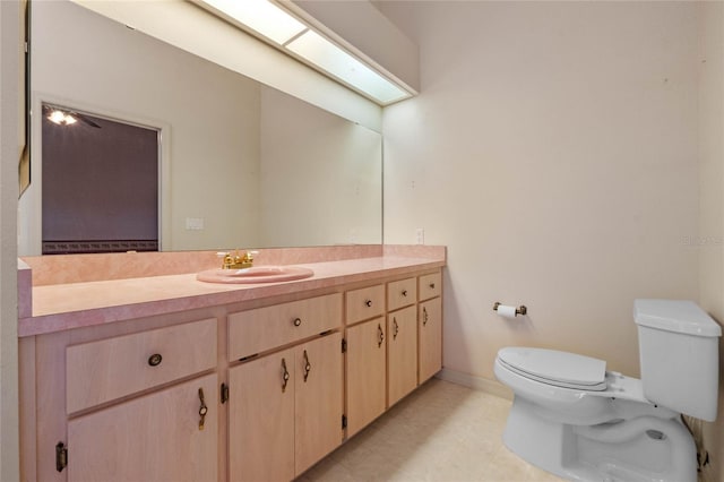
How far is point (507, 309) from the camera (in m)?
1.896
